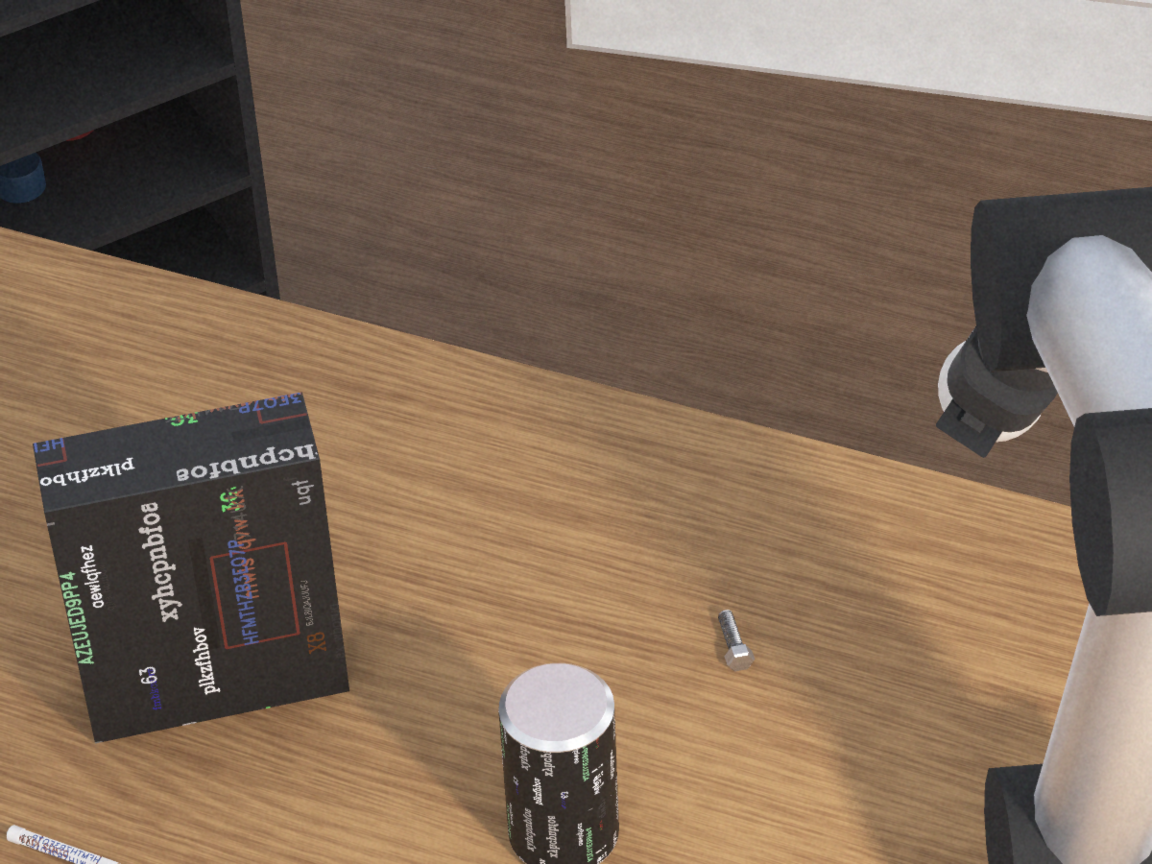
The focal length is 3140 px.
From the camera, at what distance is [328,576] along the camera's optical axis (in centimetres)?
188.3

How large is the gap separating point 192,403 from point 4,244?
0.23m

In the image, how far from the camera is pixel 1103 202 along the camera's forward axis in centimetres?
164.3

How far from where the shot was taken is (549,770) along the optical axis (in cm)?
178.0

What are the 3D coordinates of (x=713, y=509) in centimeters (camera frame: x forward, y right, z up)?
(206.1, 9.0, -5.1)

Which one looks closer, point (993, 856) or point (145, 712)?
point (993, 856)

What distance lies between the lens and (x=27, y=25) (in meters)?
2.78

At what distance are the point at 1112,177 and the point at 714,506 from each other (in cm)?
148.1

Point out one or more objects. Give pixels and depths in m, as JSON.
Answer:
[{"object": "box", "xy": [195, 565], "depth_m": 1.849}]

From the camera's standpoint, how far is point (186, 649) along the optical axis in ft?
6.22

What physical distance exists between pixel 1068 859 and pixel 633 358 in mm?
1608

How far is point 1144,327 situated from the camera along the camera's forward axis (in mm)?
1506

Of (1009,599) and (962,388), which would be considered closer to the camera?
(962,388)

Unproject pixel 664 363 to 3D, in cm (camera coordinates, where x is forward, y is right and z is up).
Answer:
(323.6, 9.1, 7.1)

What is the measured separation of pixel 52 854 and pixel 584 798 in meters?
0.33

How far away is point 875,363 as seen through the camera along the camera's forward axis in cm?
322.5

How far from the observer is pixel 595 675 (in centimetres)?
180.4
